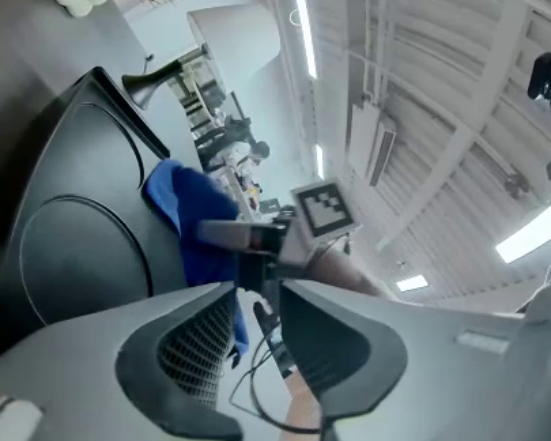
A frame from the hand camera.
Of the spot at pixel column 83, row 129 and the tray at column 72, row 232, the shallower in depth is the tray at column 72, row 232.
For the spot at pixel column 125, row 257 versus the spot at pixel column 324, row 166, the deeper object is the spot at pixel column 324, row 166.
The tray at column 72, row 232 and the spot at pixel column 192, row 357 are 3.3 inches apart.
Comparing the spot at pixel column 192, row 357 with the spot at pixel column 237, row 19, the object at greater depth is the spot at pixel column 237, row 19.
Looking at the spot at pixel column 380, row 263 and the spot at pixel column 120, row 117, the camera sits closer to the spot at pixel column 120, row 117.
